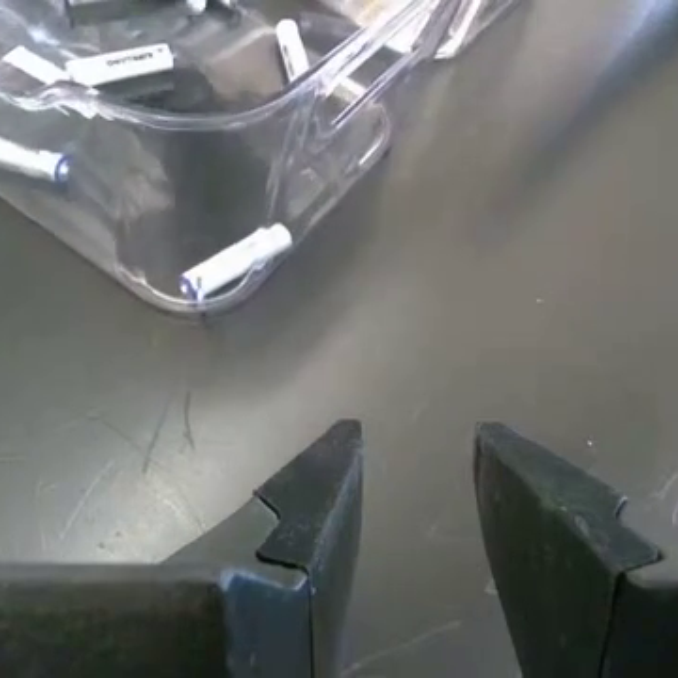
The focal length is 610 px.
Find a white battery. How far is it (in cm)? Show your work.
Location: (270, 242)
Opposite edges: (182, 292), (286, 231)
Size in pixels = sqrt((286 - 182)^2 + (292 - 231)^2) = 121 px
Actual size: about 4.6 cm
Distance = focal length * actual size / size in pixels = 610 * 4.6 / 121 = 23.2 cm
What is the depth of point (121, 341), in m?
0.216
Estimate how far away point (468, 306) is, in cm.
25.4
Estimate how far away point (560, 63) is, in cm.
33.7
